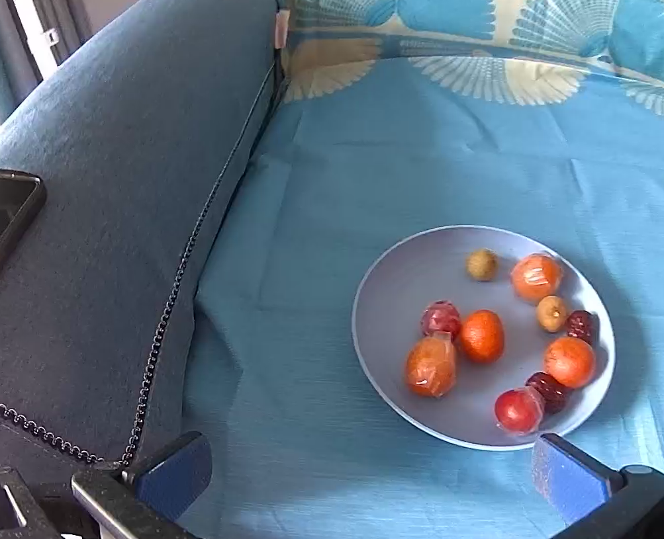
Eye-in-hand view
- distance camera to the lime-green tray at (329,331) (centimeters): not in this picture
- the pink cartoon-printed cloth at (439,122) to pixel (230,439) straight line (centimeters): not visible
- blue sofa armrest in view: Y
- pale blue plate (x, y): (390,287)
